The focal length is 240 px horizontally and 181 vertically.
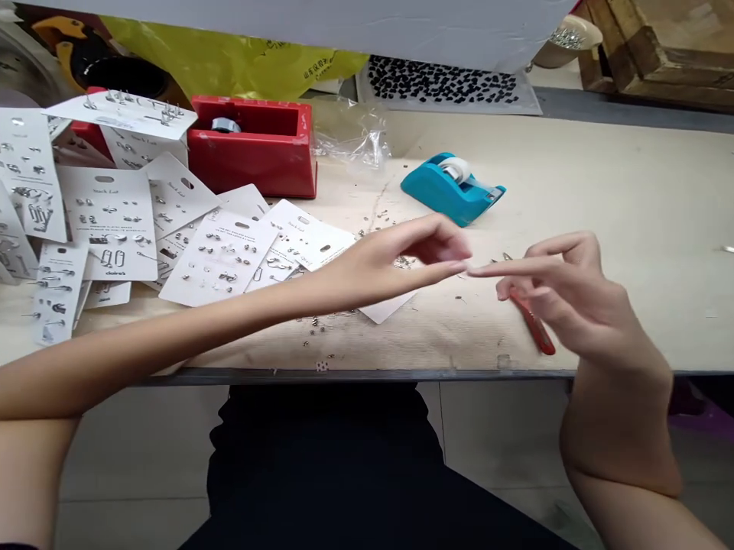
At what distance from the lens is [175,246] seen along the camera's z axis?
0.227 meters

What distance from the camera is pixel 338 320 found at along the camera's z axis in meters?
0.269

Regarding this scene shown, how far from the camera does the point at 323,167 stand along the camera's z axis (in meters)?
0.319

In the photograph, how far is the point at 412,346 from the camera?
27.6cm

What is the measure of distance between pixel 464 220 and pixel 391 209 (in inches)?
3.70

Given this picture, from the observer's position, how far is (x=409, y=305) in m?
0.288

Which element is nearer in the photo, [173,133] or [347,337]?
[173,133]

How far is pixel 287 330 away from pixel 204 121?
29.4 cm

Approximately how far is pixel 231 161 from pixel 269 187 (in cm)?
5.7

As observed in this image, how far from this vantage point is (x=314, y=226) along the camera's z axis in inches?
10.46

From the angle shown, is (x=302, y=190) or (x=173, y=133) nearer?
(x=173, y=133)

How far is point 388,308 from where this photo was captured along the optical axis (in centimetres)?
27.3

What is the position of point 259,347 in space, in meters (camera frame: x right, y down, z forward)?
(-0.113, 0.102, 0.245)

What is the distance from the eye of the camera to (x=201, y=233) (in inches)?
8.88

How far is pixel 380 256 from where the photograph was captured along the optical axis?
0.155 meters

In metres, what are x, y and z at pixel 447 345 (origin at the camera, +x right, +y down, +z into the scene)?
(0.090, 0.106, 0.284)

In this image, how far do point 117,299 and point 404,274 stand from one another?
27.1cm

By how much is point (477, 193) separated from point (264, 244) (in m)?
0.254

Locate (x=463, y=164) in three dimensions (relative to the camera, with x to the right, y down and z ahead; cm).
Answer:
(10.8, -16.7, 28.4)

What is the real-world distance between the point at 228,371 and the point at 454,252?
0.855ft
